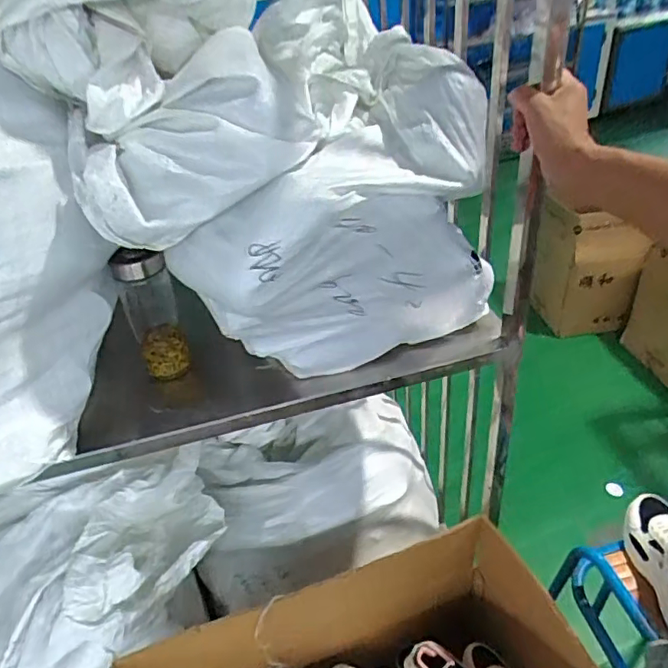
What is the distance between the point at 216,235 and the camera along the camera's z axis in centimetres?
59.7

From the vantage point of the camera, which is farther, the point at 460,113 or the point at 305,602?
the point at 305,602

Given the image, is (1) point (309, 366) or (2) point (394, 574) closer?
(1) point (309, 366)

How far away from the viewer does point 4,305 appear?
577 millimetres

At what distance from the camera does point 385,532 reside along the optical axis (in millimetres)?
1101

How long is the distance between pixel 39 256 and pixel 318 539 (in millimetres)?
743

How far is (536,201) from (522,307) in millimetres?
167

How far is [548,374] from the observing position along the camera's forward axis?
1.950 meters

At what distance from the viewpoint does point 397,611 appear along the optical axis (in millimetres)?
1025

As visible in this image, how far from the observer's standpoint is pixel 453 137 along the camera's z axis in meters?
0.659

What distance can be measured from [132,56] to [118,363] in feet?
1.398

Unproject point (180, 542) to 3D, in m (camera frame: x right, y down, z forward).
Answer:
(-0.304, 0.413, 1.083)

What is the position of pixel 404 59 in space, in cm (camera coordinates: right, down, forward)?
(9.2, -35.5, 70.8)

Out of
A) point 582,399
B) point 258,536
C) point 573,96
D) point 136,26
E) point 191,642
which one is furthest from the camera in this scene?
point 582,399

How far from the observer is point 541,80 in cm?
58.3

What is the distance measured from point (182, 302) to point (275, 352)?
0.152 meters

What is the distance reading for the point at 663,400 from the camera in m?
1.809

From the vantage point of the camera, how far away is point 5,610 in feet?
3.291

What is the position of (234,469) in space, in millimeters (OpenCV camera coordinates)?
(-217, 296, 1199)

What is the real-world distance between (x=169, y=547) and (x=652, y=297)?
1.556 meters

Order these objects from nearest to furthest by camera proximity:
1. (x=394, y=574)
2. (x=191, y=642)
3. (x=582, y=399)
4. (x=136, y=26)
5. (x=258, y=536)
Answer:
(x=136, y=26) → (x=191, y=642) → (x=394, y=574) → (x=258, y=536) → (x=582, y=399)

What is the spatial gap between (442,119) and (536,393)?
4.670ft

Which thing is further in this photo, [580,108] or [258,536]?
[258,536]
